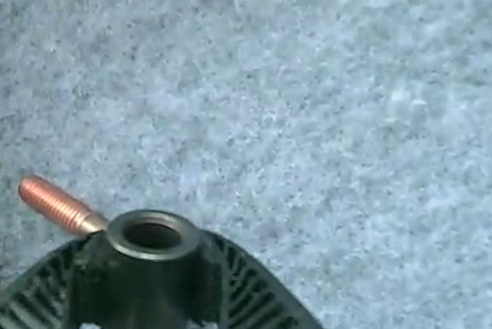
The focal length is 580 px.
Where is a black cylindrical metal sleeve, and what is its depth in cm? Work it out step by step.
Pixel: (139, 230)
Edge pixels: (108, 301), (189, 311)
Size in the image = √((189 - 108)² + (311 - 301)²) = 82 px
Actual size ≈ 1.6 cm
Distance from the camera = focal length × actual size / size in the image = 580 × 1.6 / 82 = 11.3 cm
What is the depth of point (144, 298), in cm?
11.0
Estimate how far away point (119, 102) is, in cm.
19.2
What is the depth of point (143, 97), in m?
0.19
